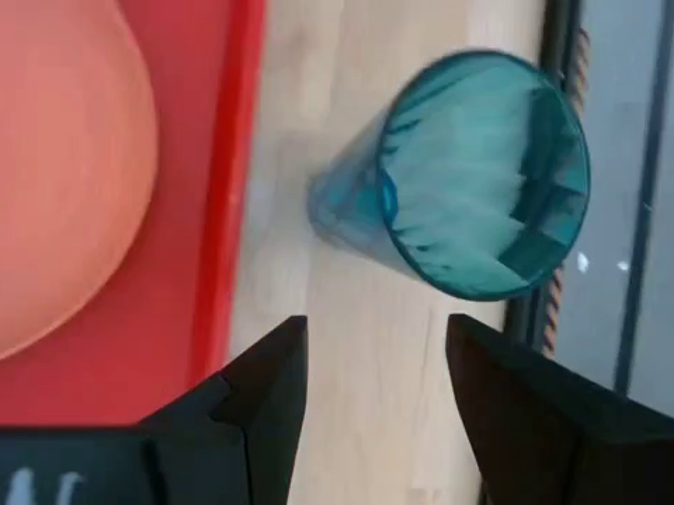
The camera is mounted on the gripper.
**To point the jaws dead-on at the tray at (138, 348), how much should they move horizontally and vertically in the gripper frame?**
12.5 cm left, 9.1 cm down

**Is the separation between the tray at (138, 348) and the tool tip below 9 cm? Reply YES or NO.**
NO

